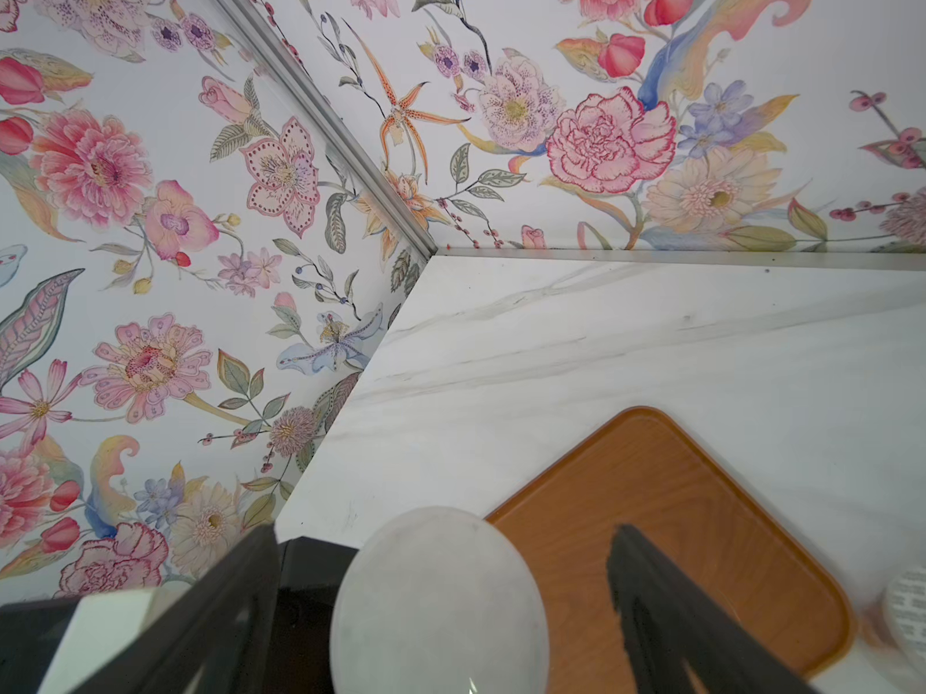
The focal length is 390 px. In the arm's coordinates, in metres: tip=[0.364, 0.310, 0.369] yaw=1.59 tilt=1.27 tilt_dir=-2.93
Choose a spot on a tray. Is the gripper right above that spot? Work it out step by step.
Tray: pixel (639, 475)
Going straight down, the gripper lands at: (680, 674)
Gap right in the picture ~ 0.019 m, after correcting for the viewing angle (in raw pixels, the point is left of the landing spot)
Gap up in the picture ~ 0.146 m
Picture right, in the arm's axes = (cos(yaw), sin(yaw)) = (cos(1.59), sin(1.59)) = (-0.019, 1.000)
Picture up, in the arm's axes = (-sin(yaw), cos(yaw)) = (-1.000, -0.019)
Move = gap right * picture right + gap up * picture up = 0.019 * (-0.019, 1.000) + 0.146 * (-1.000, -0.019) = (-0.146, 0.016) m
Target = tip + move = (0.364, 0.310) + (-0.146, 0.016) = (0.218, 0.326) m
Length of the move = sqrt((-0.146)**2 + 0.016**2) = 0.147 m
Lined up (within 0.02 m)? 0.147 >= 0.02, so no
